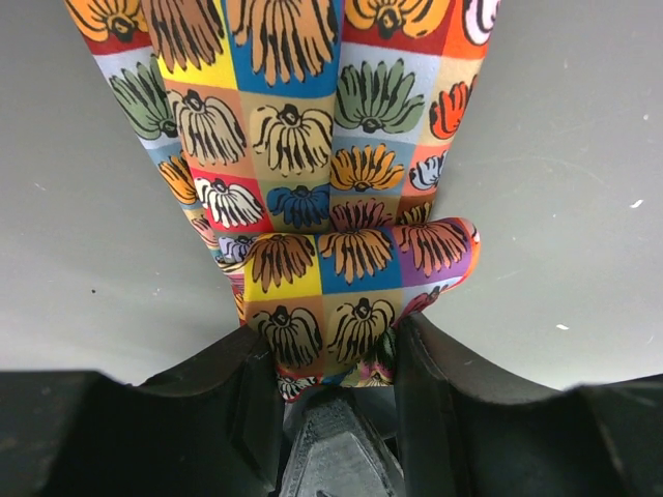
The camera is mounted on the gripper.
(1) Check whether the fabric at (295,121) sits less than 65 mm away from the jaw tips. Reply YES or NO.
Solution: NO
